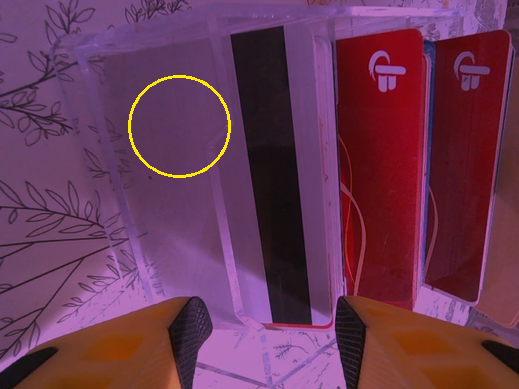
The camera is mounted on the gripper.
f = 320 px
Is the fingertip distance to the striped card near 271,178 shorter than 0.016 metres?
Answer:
no
